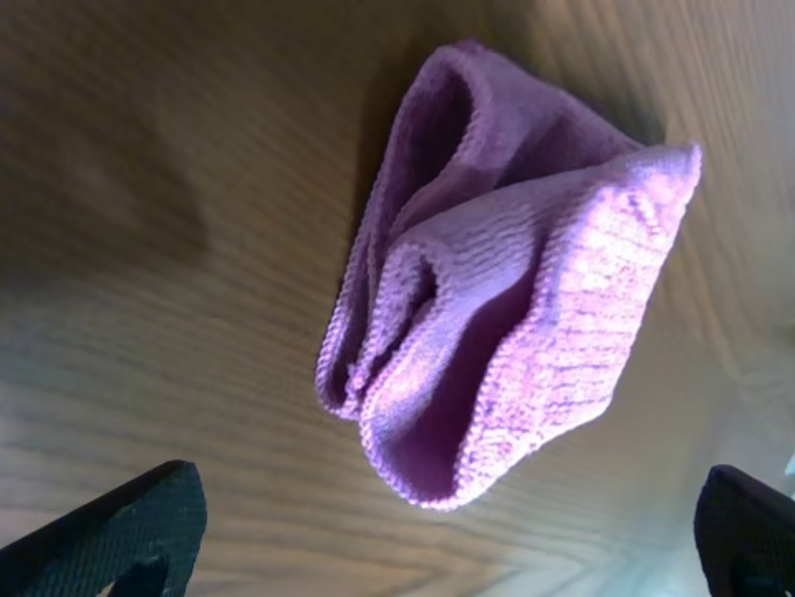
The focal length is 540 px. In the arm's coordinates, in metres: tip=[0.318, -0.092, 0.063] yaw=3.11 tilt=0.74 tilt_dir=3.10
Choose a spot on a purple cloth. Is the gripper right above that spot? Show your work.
Purple cloth: at (519, 224)
Going straight down, the gripper lands at: (248, 327)
Offset right in the image ≈ 0.050 m
Offset up in the image ≈ 0.031 m
Image right, in the arm's axes = (cos(yaw), sin(yaw)) = (cos(3.11), sin(3.11)) = (-1.000, 0.032)
Image up, in the arm's axes = (-sin(yaw), cos(yaw)) = (-0.032, -1.000)
Move = offset right * image right + offset up * image up = 0.050 * (-1.000, 0.032) + 0.031 * (-0.032, -1.000) = (-0.051, -0.029) m
Target = tip + move = (0.318, -0.092) + (-0.051, -0.029) = (0.267, -0.121) m
Length of the move = sqrt((-0.051)^2 + (-0.029)^2) = 0.059 m
Lined up (within 0.02 m)? 0.059 >= 0.02, so no
